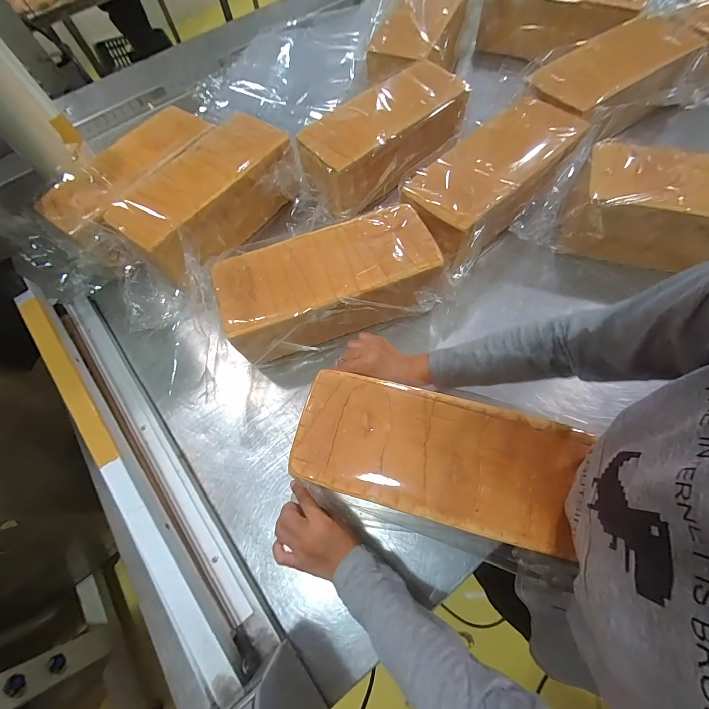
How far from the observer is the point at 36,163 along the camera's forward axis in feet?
2.066

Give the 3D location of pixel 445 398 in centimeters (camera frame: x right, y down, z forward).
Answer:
(11.2, 5.3, 40.4)

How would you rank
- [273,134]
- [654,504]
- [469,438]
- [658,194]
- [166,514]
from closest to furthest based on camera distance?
1. [654,504]
2. [469,438]
3. [166,514]
4. [658,194]
5. [273,134]

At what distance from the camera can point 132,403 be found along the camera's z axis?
0.549m

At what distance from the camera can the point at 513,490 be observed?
1.197ft

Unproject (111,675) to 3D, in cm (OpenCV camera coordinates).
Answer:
(-71.9, 94.8, 97.3)

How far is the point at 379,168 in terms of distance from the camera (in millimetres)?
621

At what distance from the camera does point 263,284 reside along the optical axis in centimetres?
49.7

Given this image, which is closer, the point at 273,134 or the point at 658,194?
the point at 658,194

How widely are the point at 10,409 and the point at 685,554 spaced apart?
142.7 cm

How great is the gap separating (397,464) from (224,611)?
0.953 feet

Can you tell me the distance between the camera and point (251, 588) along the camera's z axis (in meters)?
0.443

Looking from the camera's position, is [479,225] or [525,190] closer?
[479,225]

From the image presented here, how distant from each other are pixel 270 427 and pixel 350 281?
27.0cm

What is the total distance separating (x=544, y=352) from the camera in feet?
1.271

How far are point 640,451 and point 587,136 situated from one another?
592mm

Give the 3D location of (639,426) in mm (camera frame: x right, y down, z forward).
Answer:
(219, 56, 253)

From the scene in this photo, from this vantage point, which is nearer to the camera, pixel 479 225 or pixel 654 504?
pixel 654 504

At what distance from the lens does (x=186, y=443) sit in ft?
1.746

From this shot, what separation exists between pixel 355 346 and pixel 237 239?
1.240 feet

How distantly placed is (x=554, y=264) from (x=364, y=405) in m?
0.491

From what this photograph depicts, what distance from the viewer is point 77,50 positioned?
1299 millimetres

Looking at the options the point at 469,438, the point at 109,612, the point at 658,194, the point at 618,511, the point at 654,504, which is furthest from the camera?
the point at 109,612
